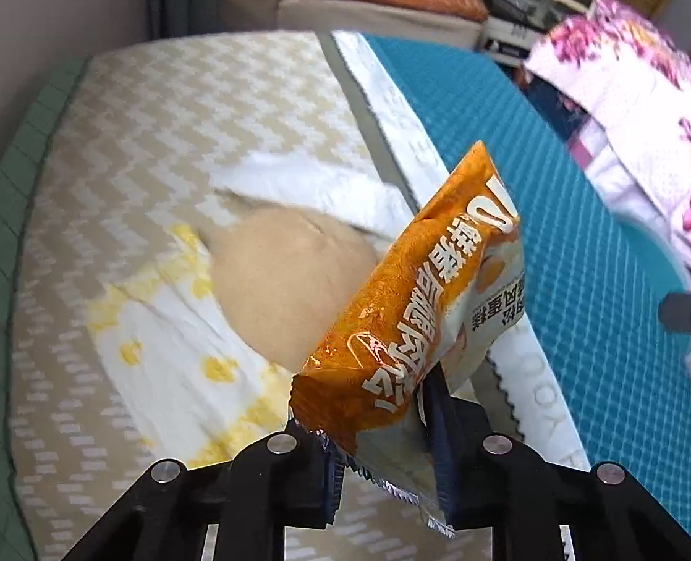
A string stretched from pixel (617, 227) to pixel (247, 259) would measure 348 millimeters.
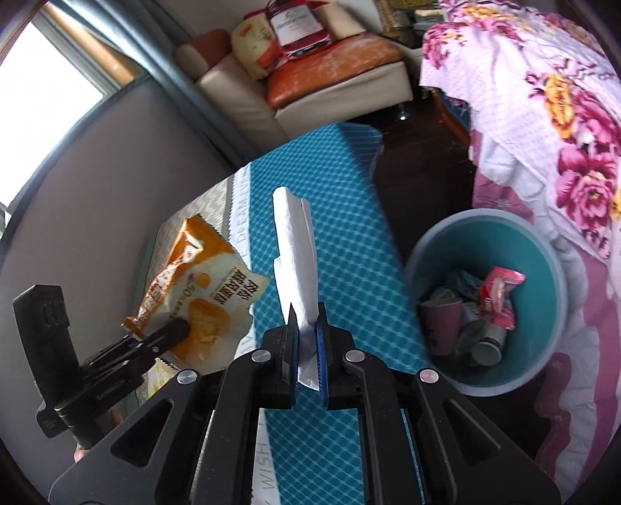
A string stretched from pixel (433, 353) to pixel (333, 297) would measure 213 millimeters.
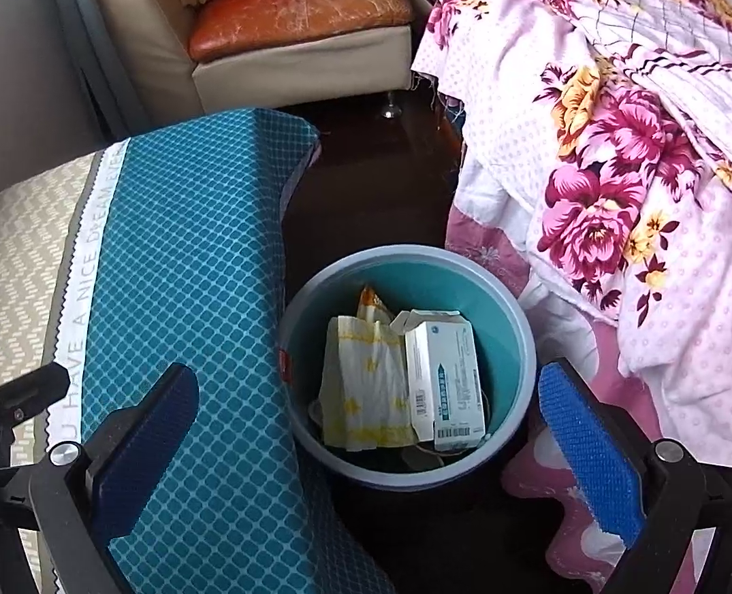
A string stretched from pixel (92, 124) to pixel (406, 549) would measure 1377 millimeters.
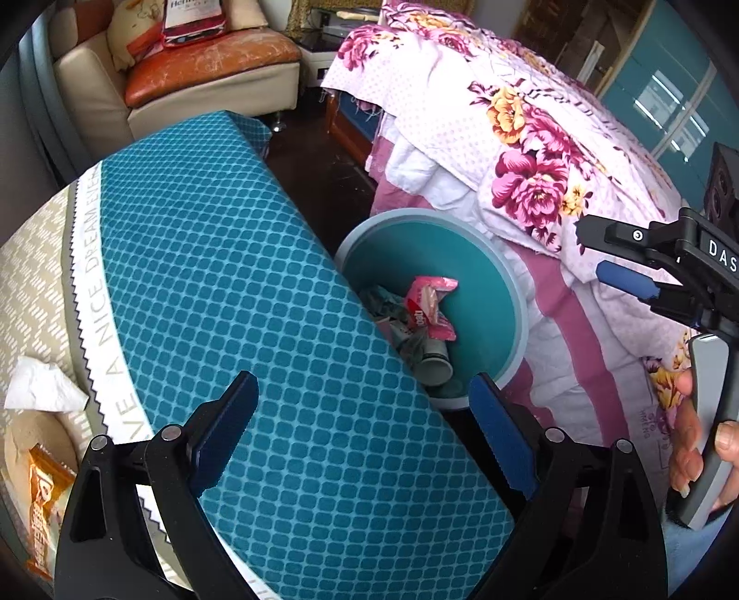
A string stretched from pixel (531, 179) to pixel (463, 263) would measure 159 millimeters.
